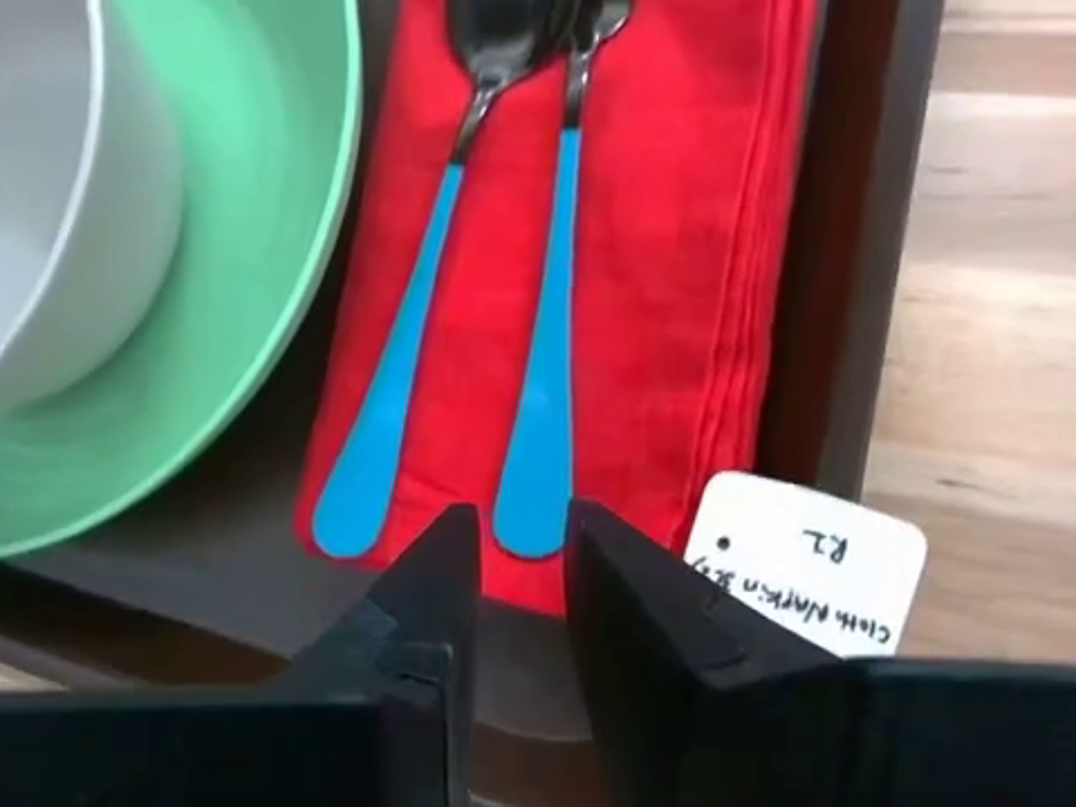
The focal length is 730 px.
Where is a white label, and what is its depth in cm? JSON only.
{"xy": [810, 557], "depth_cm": 15.8}
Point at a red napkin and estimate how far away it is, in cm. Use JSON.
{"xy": [700, 70], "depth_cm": 18.8}
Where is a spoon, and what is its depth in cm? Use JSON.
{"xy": [507, 32], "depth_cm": 20.8}
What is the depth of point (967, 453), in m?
0.174
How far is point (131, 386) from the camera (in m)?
0.229
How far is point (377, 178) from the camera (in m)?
0.218
